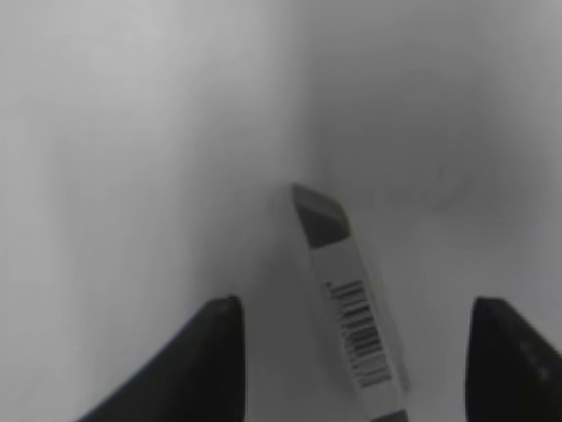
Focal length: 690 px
[INFO] the surface at x=251, y=206 z-depth (centimeters): 16.2
[INFO] the surface at x=276, y=412 z-depth (centimeters): 18.1
[INFO] the surface at x=286, y=412 z-depth (centimeters): 18.1
[INFO] the surface at x=129, y=31 z-depth (centimeters): 14.9
[INFO] the surface at x=395, y=108 z-depth (centimeters): 15.5
[INFO] the surface at x=72, y=32 z-depth (centimeters): 14.9
[INFO] viewer distance to the surface at x=181, y=80 (centimeters): 15.3
[INFO] measured distance the surface at x=72, y=32 to the surface at x=286, y=412 (centimeters): 10.5
